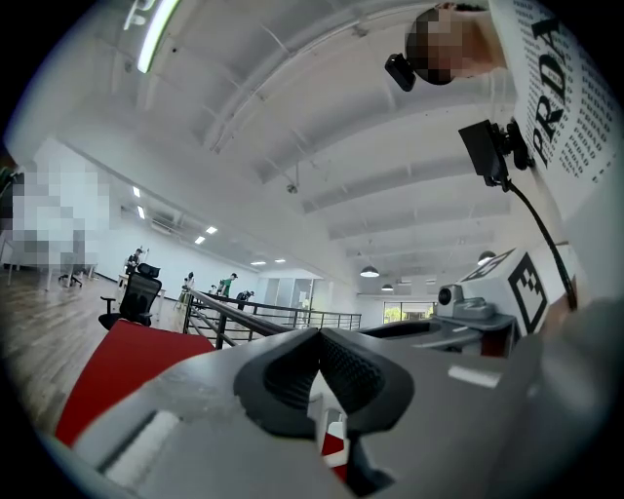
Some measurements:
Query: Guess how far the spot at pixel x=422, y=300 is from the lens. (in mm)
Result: Roughly 4708 mm.
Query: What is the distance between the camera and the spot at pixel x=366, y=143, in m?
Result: 2.04 m, roughly.
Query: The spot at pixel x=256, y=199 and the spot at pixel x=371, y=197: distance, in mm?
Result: 2531 mm or so.
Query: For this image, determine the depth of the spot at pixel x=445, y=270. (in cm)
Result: Its depth is about 471 cm.
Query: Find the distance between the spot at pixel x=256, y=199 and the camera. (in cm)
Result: Roughly 281 cm from the viewpoint.
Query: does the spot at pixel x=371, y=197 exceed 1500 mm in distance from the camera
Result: Yes.
